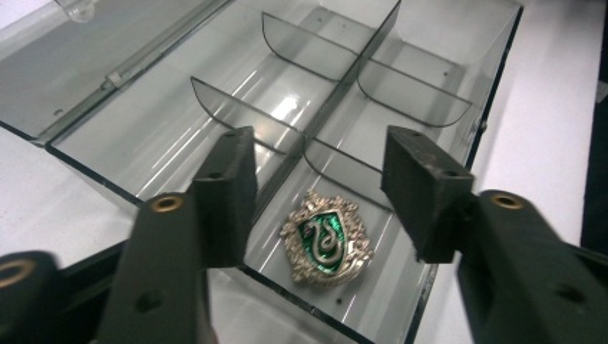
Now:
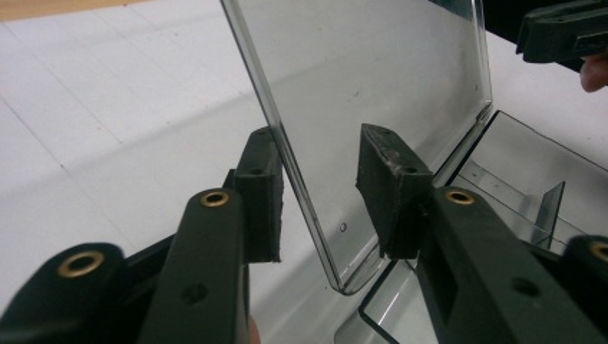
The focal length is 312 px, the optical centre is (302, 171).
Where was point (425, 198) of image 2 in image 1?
on the gripper
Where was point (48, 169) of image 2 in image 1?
out of view
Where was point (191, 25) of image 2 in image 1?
out of view
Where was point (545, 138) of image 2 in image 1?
out of view
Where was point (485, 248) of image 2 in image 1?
on the gripper
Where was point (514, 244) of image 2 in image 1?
on the gripper
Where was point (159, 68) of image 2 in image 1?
out of view
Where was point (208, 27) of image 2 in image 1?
out of view
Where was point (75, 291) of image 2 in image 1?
on the gripper
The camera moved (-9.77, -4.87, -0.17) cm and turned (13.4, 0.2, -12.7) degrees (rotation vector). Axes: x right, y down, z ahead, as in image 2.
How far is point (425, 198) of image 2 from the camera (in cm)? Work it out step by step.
Same point in image 1: it moves with the camera, so can't triangulate
Estimated depth ~ 7.3 cm
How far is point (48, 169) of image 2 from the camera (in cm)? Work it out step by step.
Same point in image 1: out of view, so can't triangulate
Estimated depth ~ 15.7 cm
